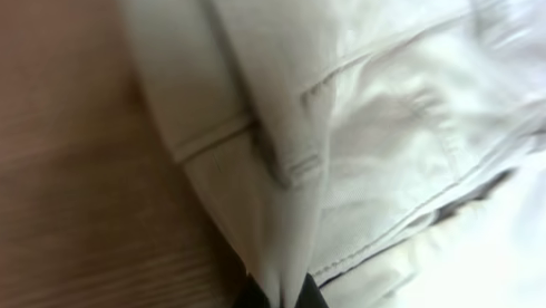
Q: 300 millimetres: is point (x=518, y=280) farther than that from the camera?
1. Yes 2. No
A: 2
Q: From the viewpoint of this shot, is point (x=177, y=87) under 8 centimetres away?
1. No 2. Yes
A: 1
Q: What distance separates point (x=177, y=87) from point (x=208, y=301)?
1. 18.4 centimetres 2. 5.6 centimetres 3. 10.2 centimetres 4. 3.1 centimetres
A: 3
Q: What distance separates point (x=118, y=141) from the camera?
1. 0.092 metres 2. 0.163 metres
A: 2
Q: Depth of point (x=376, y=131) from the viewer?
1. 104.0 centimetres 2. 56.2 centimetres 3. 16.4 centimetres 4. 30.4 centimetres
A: 3
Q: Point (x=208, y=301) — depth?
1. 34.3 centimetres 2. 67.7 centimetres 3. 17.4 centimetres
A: 3
